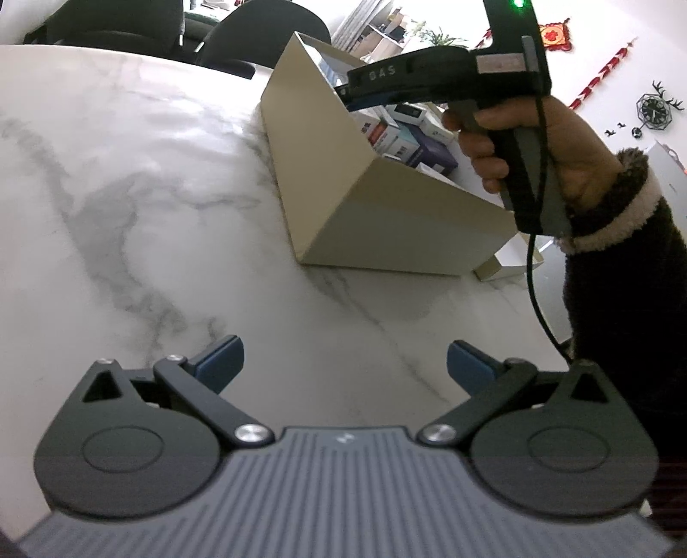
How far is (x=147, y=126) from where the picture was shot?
0.268 meters

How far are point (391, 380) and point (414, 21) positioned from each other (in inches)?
172.29

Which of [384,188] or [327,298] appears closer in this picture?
[384,188]

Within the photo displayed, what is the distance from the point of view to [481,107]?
19.8 cm

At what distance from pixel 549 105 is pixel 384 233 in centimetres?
16.4

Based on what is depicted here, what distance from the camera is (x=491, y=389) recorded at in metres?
0.078

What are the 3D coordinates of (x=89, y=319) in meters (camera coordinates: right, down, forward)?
(-0.161, 0.032, 0.149)

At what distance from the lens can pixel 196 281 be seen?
0.212 meters

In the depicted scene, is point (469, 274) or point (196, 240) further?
point (469, 274)

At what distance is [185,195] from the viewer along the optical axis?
0.248 m

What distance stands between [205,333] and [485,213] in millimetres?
254

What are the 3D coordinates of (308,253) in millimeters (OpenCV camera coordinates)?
(-31, -11, 253)

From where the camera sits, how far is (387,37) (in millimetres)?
3387

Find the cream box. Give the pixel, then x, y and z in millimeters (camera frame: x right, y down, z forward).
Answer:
[386, 231], at (32, -29, 253)

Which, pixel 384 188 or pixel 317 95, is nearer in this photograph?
pixel 384 188

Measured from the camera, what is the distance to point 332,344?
0.803 ft

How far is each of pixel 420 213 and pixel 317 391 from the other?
154 mm

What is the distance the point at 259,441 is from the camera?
60 mm
